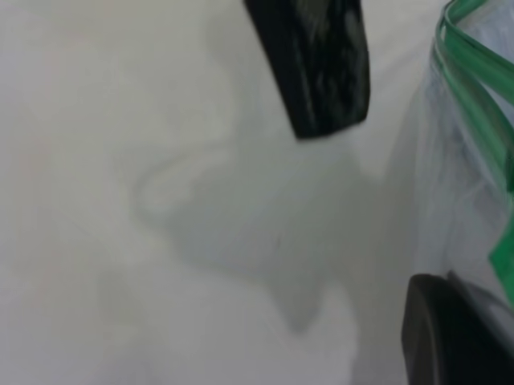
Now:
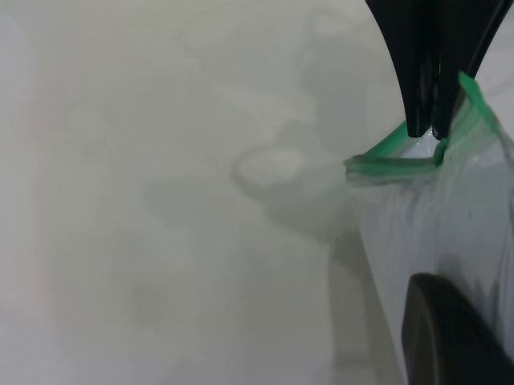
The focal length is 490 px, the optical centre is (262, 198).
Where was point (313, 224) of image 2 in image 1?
[255, 227]
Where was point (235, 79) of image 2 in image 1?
[142, 66]
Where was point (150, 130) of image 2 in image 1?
[52, 145]
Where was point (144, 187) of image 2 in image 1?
[54, 215]
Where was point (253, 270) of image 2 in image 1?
[195, 294]
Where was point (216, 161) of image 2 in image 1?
[134, 170]
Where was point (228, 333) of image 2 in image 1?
[176, 374]
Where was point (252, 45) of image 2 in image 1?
[155, 22]
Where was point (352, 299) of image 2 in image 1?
[310, 308]
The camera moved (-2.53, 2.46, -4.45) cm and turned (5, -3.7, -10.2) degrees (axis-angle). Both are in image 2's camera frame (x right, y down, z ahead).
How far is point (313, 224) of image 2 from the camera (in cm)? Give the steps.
In image 1: (255, 227)
Lens distortion: small
Without the rotation = (255, 227) rotated by (-5, 3.7, 10.2) degrees = (278, 271)
Disparity in y = 271 - 224 = 47 px
Pixels from centre = 271 - 198 = 73 px
Depth = (focal length · move down - pixels from centre · move ahead) / disparity = (490 · 2.46 - 73 · (-4.45)) / 47 = (1205.4 - (-324.85)) / 47 = 1530.25 / 47 = 32.6 cm
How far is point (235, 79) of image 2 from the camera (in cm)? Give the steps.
In image 1: (142, 66)
Lens distortion: small
Without the rotation = (142, 66) rotated by (-5, 3.7, 10.2) degrees = (198, 96)
Disparity in x = 198 - 235 = -37 px
Pixels from centre = 198 - 262 = -64 px
Depth = (focal length · move right - pixels from centre · move ahead) / disparity = (490 · (-2.53) - (-64) · (-4.45)) / (-37) = (-1239.7 - 284.8) / (-37) = -1524.5 / (-37) = 41.2 cm
